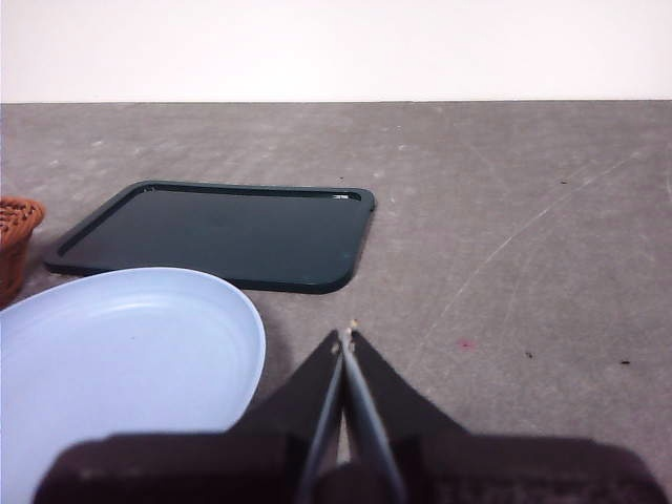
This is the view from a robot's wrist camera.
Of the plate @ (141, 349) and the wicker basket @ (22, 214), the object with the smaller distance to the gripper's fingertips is the plate.
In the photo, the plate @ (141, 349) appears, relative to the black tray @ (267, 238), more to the left.
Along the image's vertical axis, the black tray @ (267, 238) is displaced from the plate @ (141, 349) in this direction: up.
